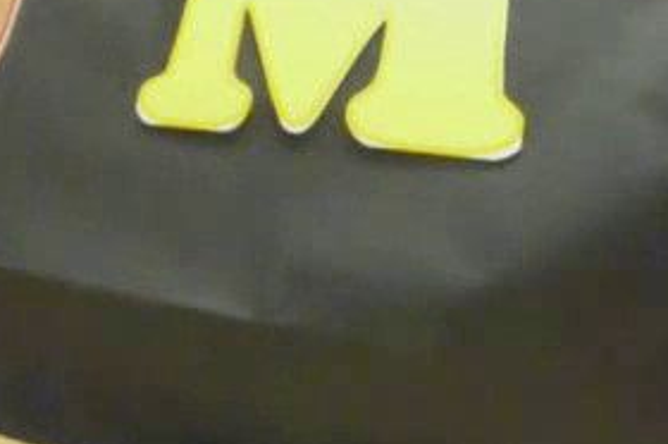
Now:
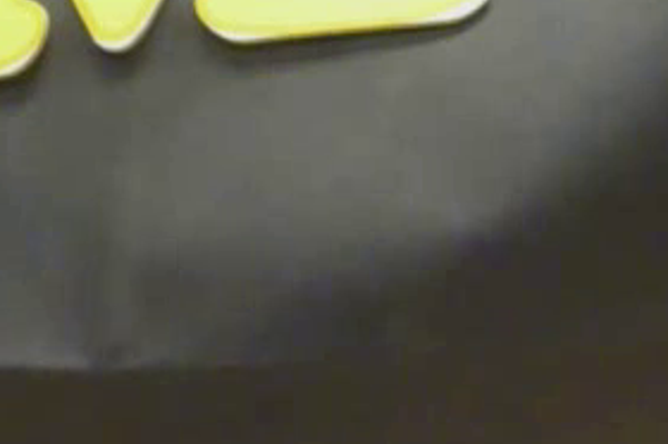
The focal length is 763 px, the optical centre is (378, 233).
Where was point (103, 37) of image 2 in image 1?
[286, 122]
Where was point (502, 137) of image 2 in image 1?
[502, 233]
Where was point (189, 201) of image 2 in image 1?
[320, 235]
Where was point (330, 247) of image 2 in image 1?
[392, 276]
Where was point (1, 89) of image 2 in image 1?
[217, 137]
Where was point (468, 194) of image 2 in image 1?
[475, 263]
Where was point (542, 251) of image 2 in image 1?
[508, 302]
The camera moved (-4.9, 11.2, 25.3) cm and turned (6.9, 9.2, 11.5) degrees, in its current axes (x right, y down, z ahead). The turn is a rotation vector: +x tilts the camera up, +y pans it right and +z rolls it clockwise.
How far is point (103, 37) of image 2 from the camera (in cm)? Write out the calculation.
Match in image 1: (286, 122)
Lens distortion: too large to triangulate
Estimated depth ≈ 36.3 cm
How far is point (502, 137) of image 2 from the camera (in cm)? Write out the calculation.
Match in image 1: (502, 233)
Lens distortion: too large to triangulate
Estimated depth ≈ 34.3 cm
